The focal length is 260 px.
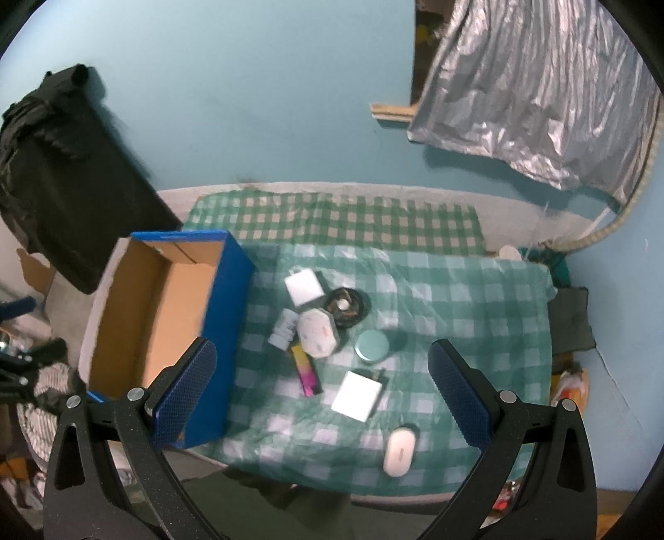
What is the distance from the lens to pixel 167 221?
1.141 meters

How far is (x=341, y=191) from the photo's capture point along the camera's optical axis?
2.894ft

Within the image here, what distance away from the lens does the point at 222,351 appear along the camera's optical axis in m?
0.317

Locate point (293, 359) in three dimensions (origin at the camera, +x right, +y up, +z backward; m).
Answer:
(-0.041, -0.131, -0.354)

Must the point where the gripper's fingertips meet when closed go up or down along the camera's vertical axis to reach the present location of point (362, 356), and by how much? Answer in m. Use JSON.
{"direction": "down", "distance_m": 0.067}

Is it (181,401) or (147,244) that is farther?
(147,244)

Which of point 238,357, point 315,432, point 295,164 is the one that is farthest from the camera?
point 295,164

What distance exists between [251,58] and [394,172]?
56.4 cm

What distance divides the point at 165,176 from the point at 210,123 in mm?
420

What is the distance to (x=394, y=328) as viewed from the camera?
1.173ft

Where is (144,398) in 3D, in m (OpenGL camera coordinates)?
(-0.059, -0.043, -0.061)

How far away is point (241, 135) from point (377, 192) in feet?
1.642

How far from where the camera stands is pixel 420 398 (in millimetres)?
305

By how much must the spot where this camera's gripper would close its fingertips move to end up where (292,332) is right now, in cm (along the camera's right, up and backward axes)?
(-4.2, -5.2, -22.1)

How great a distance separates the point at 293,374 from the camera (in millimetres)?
345

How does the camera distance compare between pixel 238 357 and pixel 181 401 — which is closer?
pixel 181 401

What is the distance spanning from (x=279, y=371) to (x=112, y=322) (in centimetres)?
30.1

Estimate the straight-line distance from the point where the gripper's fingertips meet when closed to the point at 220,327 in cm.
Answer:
23.5

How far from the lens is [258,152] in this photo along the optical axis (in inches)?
30.91

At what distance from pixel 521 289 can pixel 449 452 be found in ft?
0.956

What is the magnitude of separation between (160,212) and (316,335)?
3.789 feet

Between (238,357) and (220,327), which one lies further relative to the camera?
(238,357)

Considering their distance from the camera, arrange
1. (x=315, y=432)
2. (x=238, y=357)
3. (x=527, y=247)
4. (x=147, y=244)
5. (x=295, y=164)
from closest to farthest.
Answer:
(x=315, y=432) < (x=238, y=357) < (x=147, y=244) < (x=295, y=164) < (x=527, y=247)

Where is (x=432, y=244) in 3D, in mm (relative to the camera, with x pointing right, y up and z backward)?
(365, 80, -784)

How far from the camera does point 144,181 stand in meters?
0.925

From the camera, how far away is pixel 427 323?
353 millimetres

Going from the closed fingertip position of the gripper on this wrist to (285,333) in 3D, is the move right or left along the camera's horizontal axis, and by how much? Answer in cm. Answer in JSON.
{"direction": "left", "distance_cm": 5.2}
